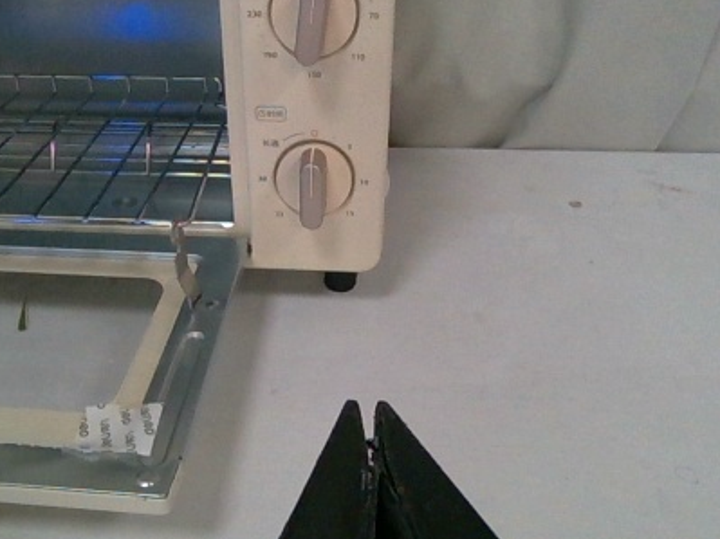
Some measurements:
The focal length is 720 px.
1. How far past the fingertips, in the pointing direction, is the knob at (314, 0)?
Approximately 217 mm.
